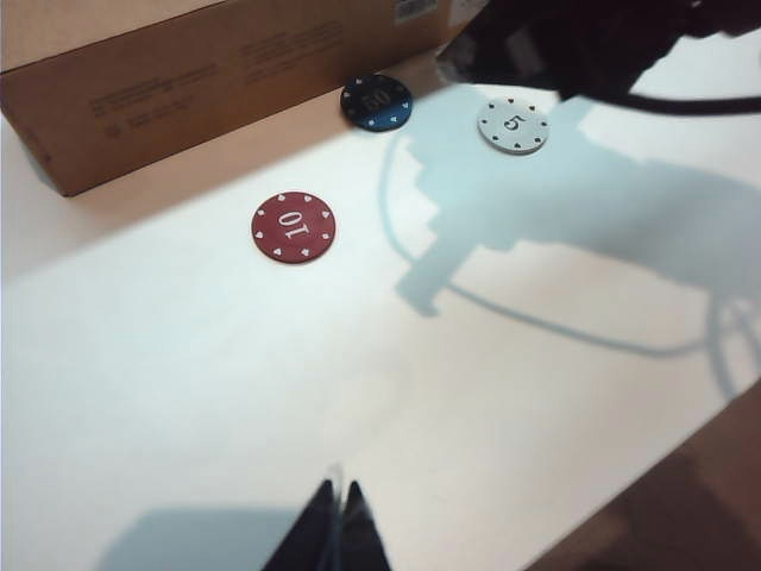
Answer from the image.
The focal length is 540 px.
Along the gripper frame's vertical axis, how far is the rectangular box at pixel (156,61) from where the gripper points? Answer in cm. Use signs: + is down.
-5.2
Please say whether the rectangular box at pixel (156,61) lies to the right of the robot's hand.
No
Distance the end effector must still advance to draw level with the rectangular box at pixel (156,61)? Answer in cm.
17.5
